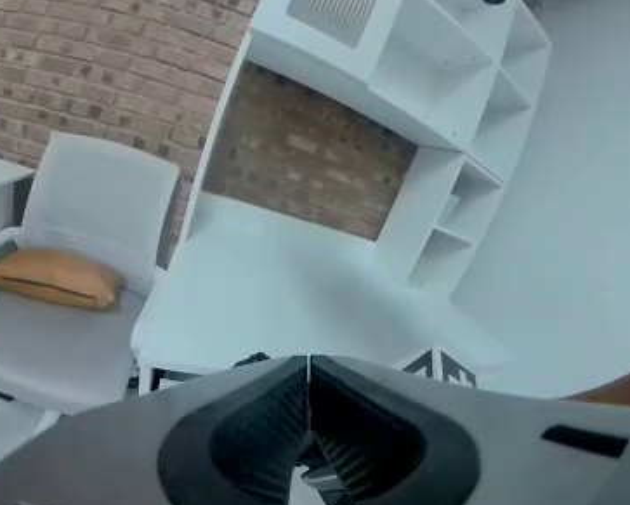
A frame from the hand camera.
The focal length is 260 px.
the surface at x=528, y=301 camera depth: 89.2 cm.
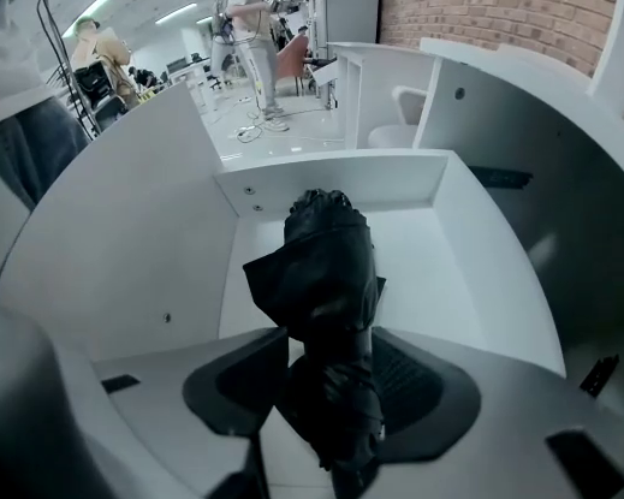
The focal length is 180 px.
the surface at x=266, y=118 camera depth: 168.8 cm.
